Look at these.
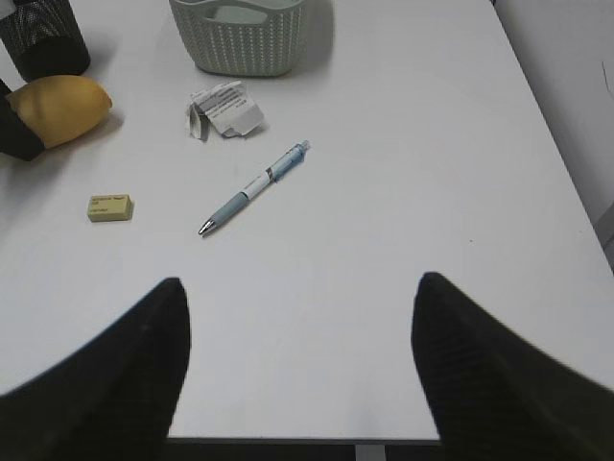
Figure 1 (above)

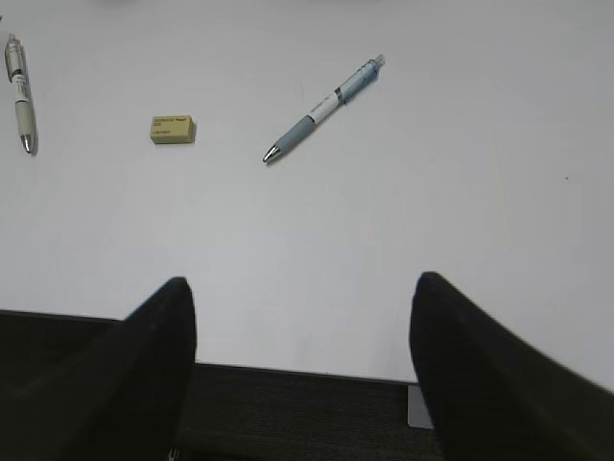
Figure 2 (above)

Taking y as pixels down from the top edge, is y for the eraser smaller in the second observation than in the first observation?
yes
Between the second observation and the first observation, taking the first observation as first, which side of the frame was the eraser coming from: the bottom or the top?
the bottom
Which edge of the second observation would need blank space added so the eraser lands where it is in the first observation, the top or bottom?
top
